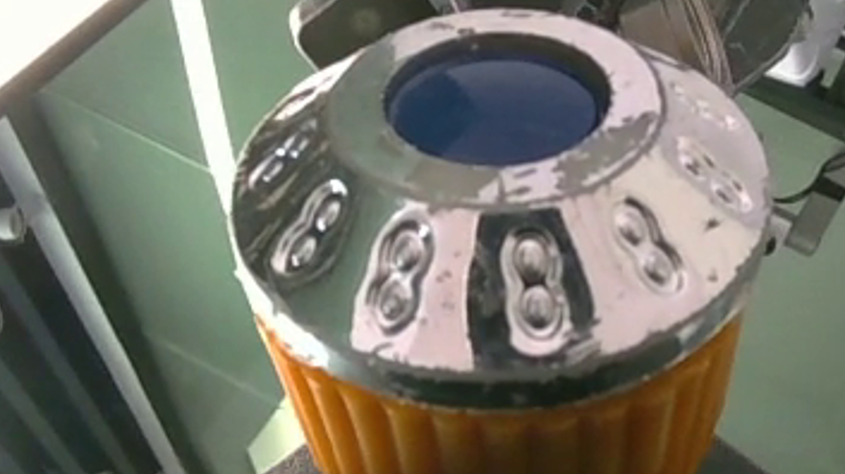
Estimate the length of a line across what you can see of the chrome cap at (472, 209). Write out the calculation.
Physical span ≈ 3.7 cm
Endpoints: (233, 209), (767, 209)
Apparent span = 767 - 233 = 534 px
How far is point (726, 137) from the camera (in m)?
0.067
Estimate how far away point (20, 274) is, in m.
2.202
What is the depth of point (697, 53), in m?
0.163
